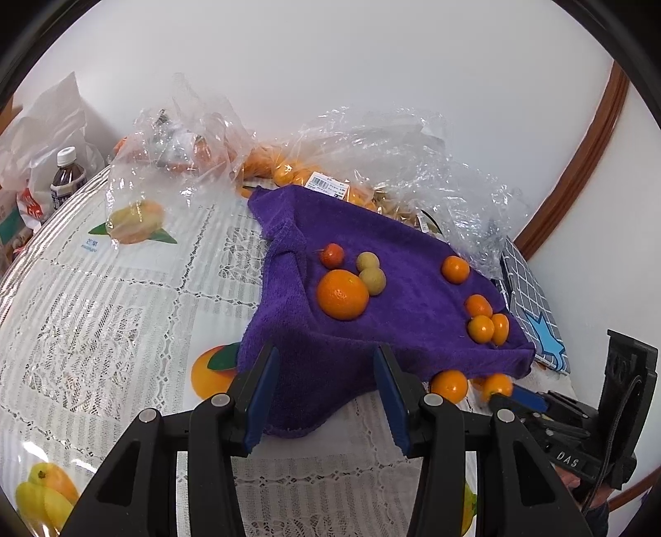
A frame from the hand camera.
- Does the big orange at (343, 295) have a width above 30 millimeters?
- Yes.
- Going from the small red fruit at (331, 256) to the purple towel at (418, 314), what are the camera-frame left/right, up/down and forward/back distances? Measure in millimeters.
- 92 millimeters right / 57 millimeters down / 20 millimeters forward.
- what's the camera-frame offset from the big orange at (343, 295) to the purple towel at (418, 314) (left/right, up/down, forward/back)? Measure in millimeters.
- 84 millimeters right / 22 millimeters down / 69 millimeters forward.
